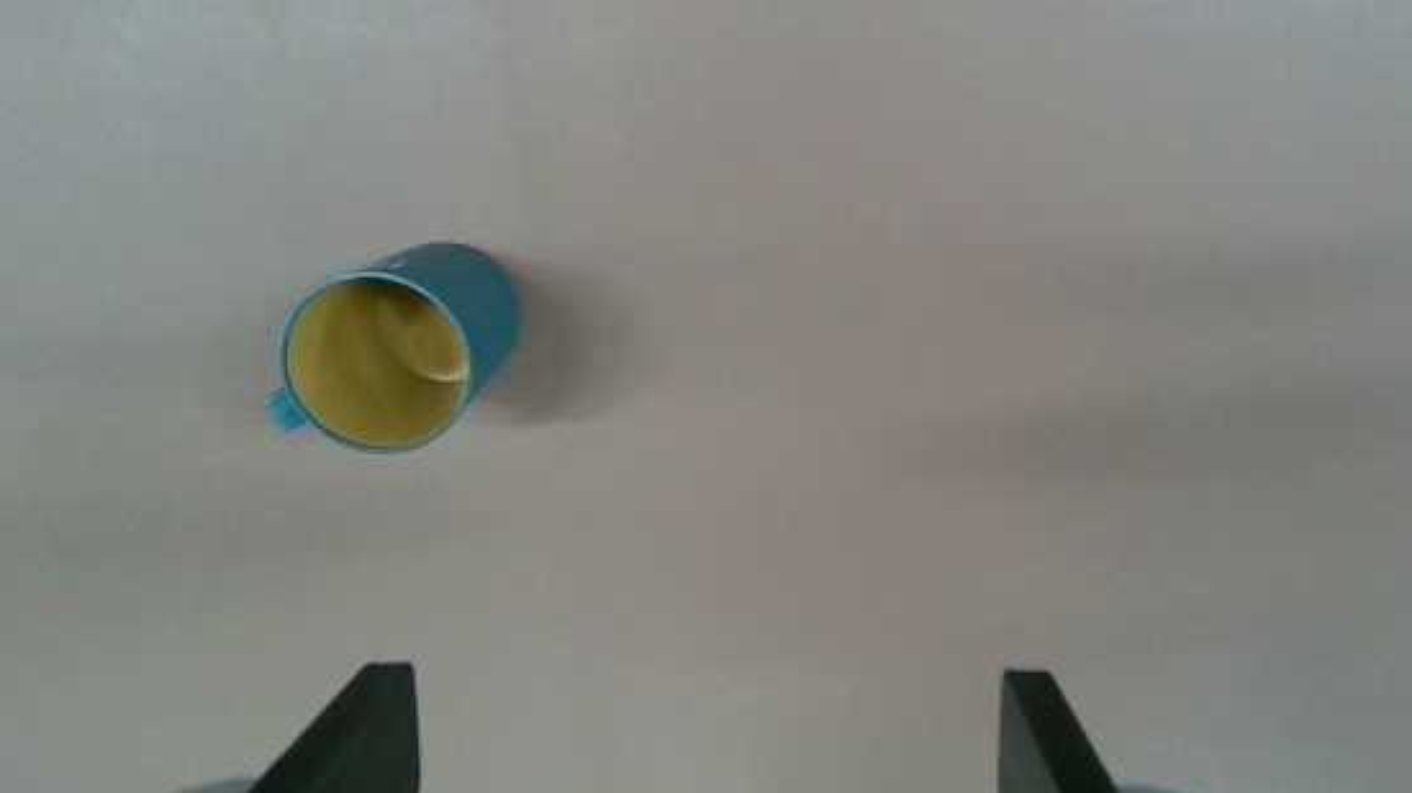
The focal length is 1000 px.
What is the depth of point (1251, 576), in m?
0.554
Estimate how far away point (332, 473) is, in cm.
53.6
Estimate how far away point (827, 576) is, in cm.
55.2
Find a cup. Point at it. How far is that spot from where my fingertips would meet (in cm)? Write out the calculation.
Where the fingertips would meet: pixel (718, 691), depth: about 16.4 cm
Cup: pixel (399, 340), depth: about 51.3 cm
Forward = object depth - fingertip depth = 51.3 - 16.4 = 34.9 cm
Right of the fingertips: about -18.9 cm
Down from the fingertips: about -5.4 cm
Total distance = sqrt(forward^2 + right^2 + down^2) = sqrt(34.9^2 + (-18.9)^2 + (-5.4)^2) = 40.1 cm
